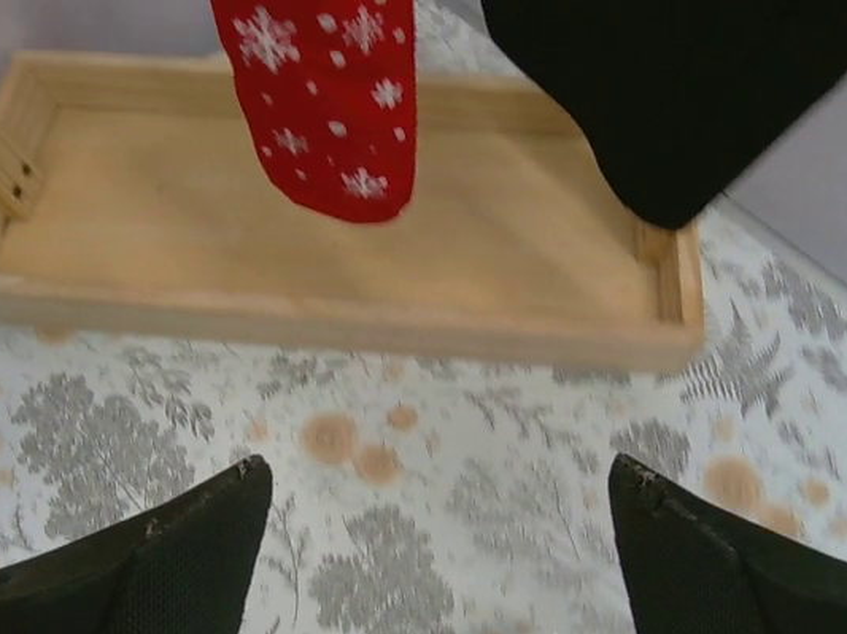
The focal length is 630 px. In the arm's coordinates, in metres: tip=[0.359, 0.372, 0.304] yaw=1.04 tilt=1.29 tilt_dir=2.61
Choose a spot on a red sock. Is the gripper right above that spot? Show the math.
Red sock: at (324, 67)
Where the gripper would land: (446, 591)
Offset right in the image ≈ -0.048 m
Offset up in the image ≈ 0.177 m
Image right, in the arm's axes = (cos(yaw), sin(yaw)) = (cos(1.04), sin(1.04)) = (0.506, 0.862)
Image up, in the arm's axes = (-sin(yaw), cos(yaw)) = (-0.862, 0.506)
Move = offset right × image right + offset up × image up = -0.048 × (0.506, 0.862) + 0.177 × (-0.862, 0.506) = (-0.177, 0.048) m
Goal = tip + move = (0.359, 0.372) + (-0.177, 0.048) = (0.182, 0.420) m
Length of the move = √((-0.177)² + 0.048²) = 0.183 m
Lined up (within 0.02 m)? 0.183 ≥ 0.02, so no
